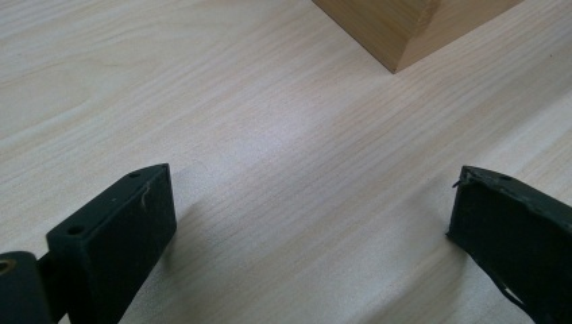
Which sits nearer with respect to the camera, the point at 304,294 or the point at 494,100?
the point at 304,294

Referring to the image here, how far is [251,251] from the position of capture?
9.5cm

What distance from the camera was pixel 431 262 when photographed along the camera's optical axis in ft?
0.306

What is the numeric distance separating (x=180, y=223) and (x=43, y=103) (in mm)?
85

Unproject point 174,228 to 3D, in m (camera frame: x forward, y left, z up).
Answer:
(0.100, 0.038, -0.023)

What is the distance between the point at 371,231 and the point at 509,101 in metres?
0.082

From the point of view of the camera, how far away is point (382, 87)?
0.408ft

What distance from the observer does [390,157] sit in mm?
110

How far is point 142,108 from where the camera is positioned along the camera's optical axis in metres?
0.122

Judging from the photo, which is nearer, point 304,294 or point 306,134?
point 304,294

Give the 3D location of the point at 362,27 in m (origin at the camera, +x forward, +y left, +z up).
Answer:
(0.131, -0.034, 0.060)

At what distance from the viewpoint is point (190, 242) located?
0.318ft

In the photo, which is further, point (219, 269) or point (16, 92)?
point (16, 92)

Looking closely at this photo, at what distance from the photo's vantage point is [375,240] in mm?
97

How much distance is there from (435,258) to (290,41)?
4.26 inches

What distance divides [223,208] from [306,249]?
32 millimetres

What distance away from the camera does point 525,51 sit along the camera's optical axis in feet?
0.435

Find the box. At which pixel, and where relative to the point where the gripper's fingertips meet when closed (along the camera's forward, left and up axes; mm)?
[405, 34], offset (1, -37, 58)
